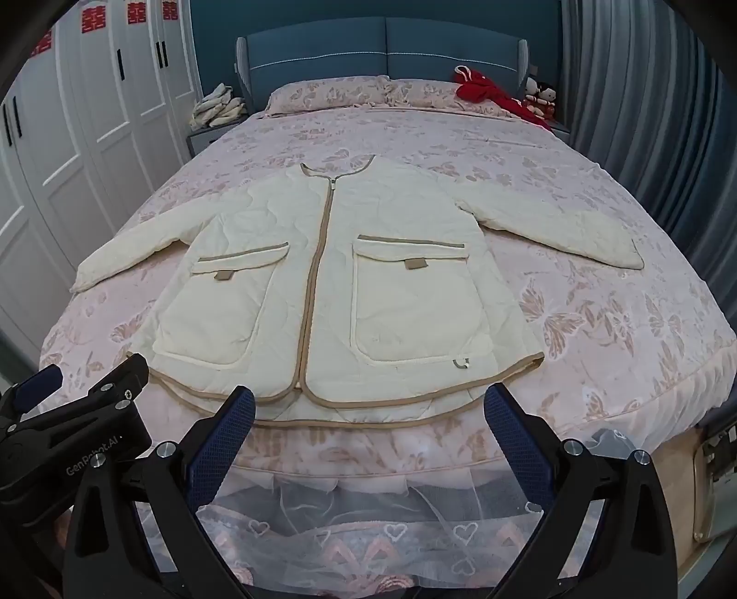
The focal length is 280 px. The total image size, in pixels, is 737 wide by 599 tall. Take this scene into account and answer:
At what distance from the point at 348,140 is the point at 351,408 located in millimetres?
856

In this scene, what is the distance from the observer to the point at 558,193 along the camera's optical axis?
605 mm

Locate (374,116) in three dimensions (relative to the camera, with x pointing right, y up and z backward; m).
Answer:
(0.018, 0.867, -1.069)

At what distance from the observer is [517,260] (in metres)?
0.414

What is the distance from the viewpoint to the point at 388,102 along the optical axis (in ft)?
3.937

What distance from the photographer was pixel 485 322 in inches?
12.15

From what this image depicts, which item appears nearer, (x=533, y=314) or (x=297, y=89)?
(x=533, y=314)

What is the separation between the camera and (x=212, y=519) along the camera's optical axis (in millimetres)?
202

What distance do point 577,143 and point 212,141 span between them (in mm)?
2533

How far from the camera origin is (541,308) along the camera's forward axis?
34.7 cm

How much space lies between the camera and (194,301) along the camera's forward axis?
1.120ft

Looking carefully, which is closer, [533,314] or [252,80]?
[533,314]

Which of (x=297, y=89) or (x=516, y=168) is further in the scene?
(x=297, y=89)

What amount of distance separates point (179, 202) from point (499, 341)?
31.74 inches

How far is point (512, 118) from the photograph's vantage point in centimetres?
117.9

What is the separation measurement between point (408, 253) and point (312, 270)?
13.3 centimetres

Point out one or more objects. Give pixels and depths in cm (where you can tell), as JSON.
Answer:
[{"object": "bed", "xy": [622, 332]}, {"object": "cream quilted jacket", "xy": [332, 277], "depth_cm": 36.5}]

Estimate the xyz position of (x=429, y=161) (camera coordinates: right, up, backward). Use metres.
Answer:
(0.160, 0.401, -0.685)
